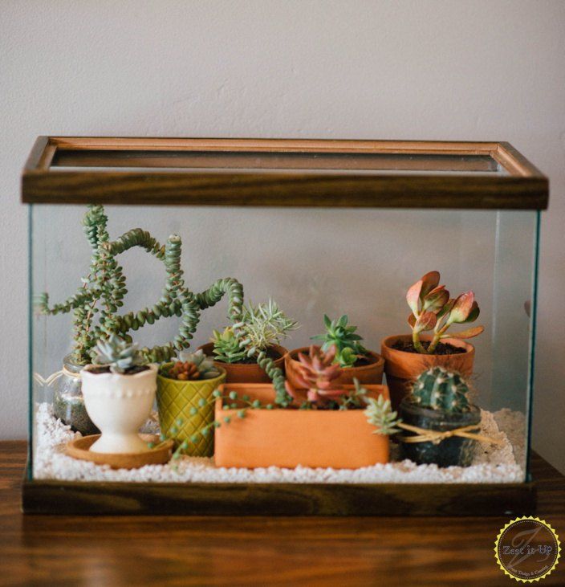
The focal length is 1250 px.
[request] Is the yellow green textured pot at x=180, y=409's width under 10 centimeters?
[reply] yes
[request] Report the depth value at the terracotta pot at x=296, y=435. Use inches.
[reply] 47 inches.
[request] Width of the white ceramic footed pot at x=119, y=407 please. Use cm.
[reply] Somewhere near 8 centimeters.
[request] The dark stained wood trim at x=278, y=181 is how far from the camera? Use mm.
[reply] The camera is 1129 millimeters from the dark stained wood trim at x=278, y=181.
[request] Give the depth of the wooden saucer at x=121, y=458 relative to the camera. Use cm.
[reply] 120 centimeters from the camera.
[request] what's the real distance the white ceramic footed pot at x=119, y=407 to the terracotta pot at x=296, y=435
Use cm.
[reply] Roughly 17 centimeters in a straight line.
